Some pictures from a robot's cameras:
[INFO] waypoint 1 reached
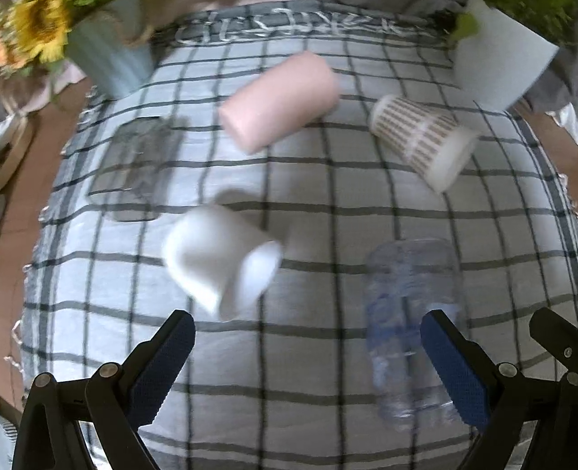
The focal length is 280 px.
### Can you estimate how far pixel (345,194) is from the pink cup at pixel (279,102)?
Roughly 10.4 cm in a straight line.

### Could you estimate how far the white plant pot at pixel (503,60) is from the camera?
It's about 21.4 cm away.

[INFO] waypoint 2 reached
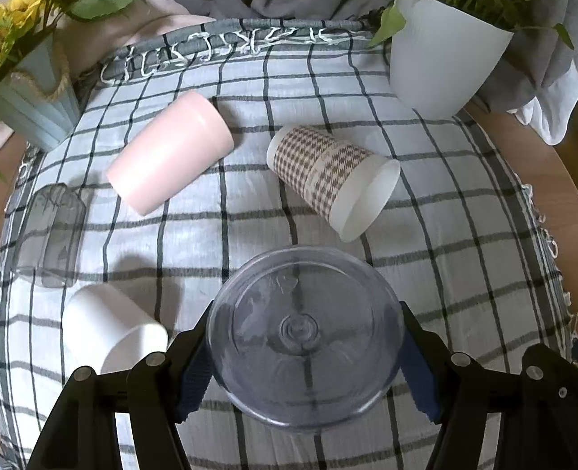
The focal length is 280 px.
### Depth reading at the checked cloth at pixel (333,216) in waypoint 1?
I'd estimate 23.9 cm.

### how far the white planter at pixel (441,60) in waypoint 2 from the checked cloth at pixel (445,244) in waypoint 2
19.8 cm

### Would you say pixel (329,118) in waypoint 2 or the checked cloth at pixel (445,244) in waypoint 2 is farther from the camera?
Pixel (329,118) in waypoint 2 is the more distant one.

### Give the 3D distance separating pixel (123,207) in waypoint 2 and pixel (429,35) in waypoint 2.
The distance is about 36.0 cm.

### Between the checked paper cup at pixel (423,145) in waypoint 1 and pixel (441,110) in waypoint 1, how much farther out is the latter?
About 8.1 cm further away.

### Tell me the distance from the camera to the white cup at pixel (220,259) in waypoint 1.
15.9 cm from the camera.

